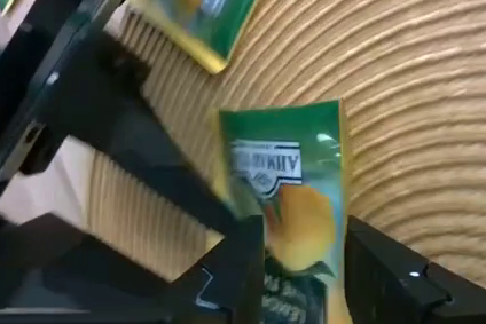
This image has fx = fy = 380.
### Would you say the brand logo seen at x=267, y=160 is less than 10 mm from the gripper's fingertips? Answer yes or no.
No

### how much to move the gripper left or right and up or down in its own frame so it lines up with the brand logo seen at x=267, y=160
Left: 12 mm, up: 20 mm

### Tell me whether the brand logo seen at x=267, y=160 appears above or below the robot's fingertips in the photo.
Above

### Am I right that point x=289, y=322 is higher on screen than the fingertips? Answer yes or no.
No

